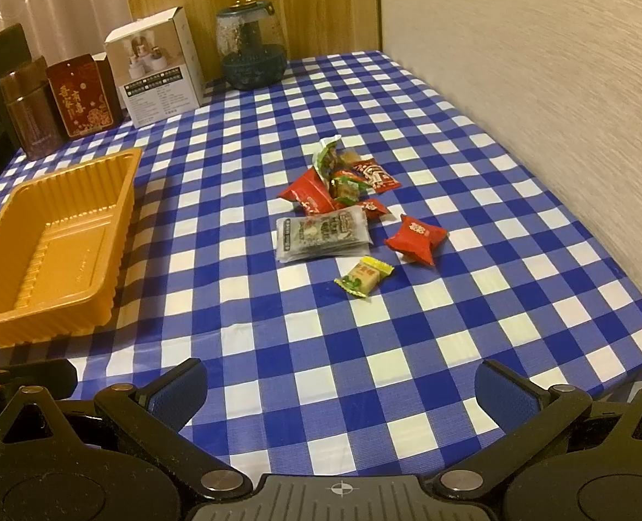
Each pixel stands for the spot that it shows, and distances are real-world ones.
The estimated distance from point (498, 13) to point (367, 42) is 45.0 centimeters.
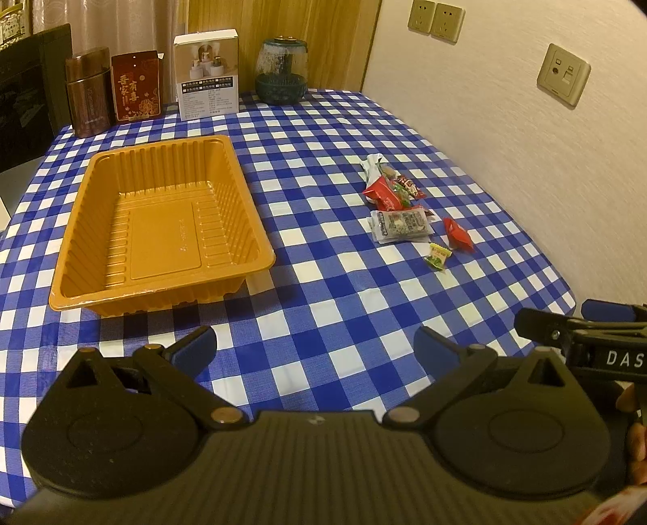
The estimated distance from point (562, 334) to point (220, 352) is 26.3 centimeters.
